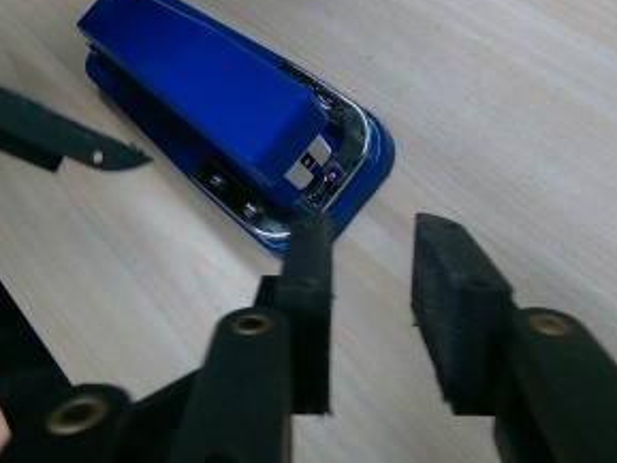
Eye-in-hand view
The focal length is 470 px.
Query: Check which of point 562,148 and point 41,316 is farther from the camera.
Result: Point 41,316
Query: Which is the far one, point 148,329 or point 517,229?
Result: Point 148,329
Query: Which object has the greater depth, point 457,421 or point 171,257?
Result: Point 171,257
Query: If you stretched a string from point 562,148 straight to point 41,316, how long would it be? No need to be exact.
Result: ~0.20 metres
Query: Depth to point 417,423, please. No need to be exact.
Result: ~0.14 metres
